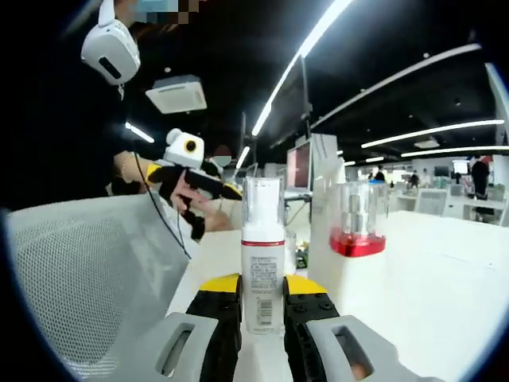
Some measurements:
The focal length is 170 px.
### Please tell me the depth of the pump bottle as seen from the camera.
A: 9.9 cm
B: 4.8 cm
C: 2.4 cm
A

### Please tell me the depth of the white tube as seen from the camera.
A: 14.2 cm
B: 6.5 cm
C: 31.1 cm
A

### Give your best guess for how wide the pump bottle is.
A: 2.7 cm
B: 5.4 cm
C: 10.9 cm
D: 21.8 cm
A

